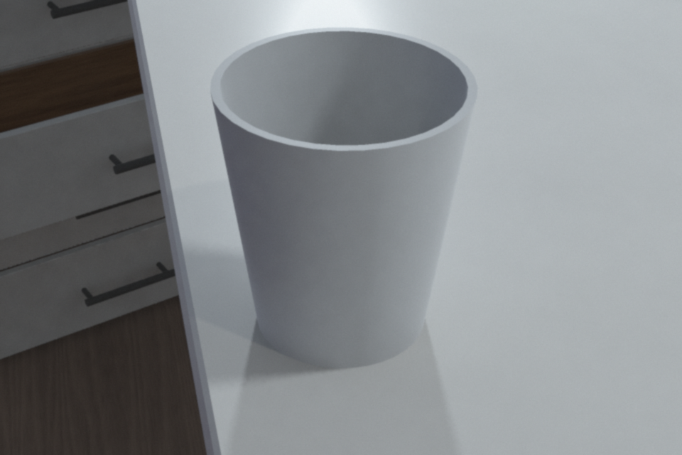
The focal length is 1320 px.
Estimate the camera's range to the cup at (347, 205). Round it.
Answer:
39 centimetres
the point at (29, 97) further from lens than the point at (429, 141)
Return a boolean.
Answer:
true
distance from camera to the point at (204, 379)? Round it.
Answer:
43 centimetres
